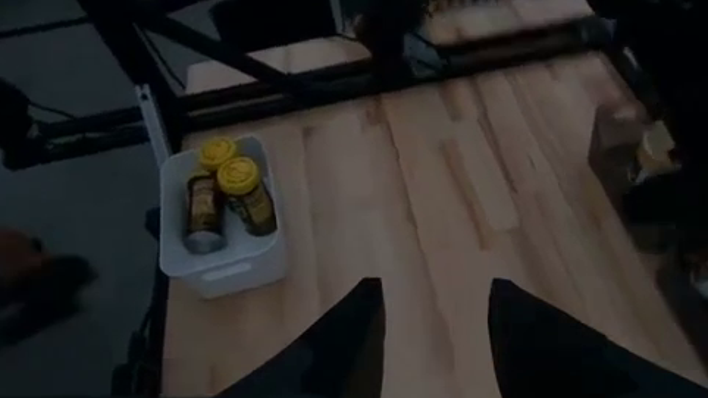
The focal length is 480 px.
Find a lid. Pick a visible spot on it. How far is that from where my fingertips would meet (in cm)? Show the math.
Where the fingertips would meet: at (443, 296), depth ~ 10.9 cm
Lid: at (238, 174), depth ~ 57.2 cm
Ahead = object depth - fingertip depth = 57.2 - 10.9 = 46.3 cm
Right of the fingertips ~ -20.0 cm
Down from the fingertips ~ -6.8 cm
Straight-line distance = sqrt(ahead**2 + right**2 + down**2) = sqrt(46.3**2 + (-20.0)**2 + (-6.8)**2) = 50.9 cm
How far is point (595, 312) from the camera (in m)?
0.553
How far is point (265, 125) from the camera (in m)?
0.785
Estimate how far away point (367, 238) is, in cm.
64.0
